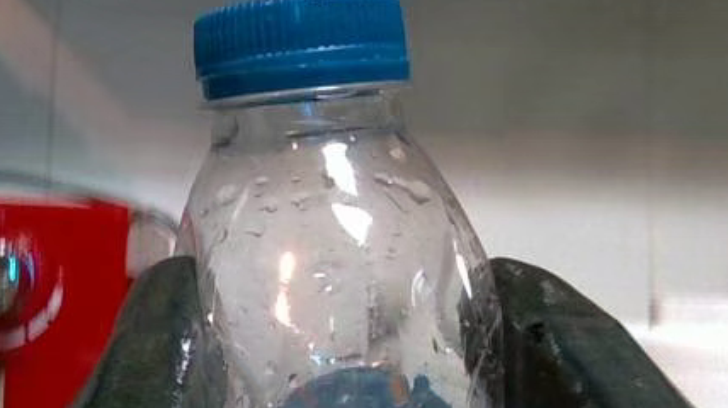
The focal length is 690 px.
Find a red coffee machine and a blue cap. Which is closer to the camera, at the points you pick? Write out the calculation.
Red coffee machine: pixel (5, 289), depth ≈ 39.0 cm
Blue cap: pixel (327, 38), depth ≈ 7.8 cm
Compare the depths: 7.8 < 39.0
Answer: blue cap
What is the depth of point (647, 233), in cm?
68.9
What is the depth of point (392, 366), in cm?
8.6
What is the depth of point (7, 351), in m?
0.398
